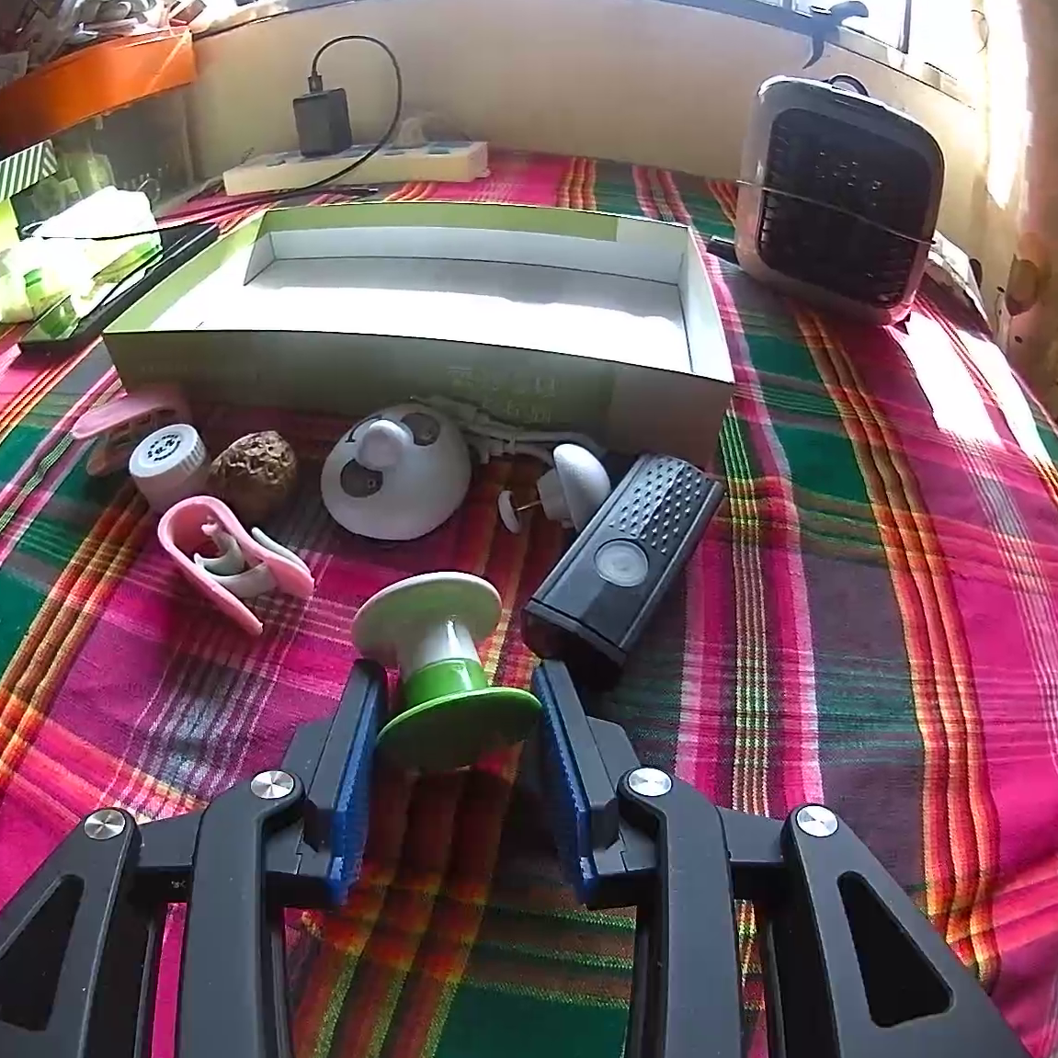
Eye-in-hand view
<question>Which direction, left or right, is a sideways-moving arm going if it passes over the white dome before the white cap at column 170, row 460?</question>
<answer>left</answer>
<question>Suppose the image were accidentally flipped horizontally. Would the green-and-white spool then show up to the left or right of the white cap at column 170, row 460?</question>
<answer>left</answer>
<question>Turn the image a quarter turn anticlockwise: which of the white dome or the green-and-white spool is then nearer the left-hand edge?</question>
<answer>the white dome</answer>
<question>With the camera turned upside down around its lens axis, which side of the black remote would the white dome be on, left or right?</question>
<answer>right</answer>
